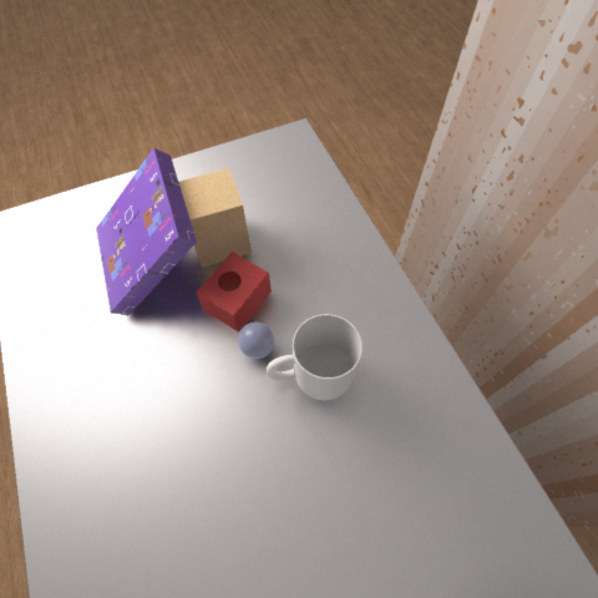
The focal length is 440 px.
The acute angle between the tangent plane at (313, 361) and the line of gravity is 90°.
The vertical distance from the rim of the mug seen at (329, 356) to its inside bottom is 7.8 centimeters.
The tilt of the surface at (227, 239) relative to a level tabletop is 90°.
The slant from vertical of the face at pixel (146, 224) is 47°.
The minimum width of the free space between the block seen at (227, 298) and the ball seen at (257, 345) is 1.0 centimeters.
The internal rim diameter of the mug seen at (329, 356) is 6.8 centimeters.
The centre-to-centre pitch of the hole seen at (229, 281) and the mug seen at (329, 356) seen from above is 14.7 centimeters.
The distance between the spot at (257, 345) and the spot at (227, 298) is 6.7 centimeters.
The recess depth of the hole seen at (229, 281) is 1.8 centimeters.
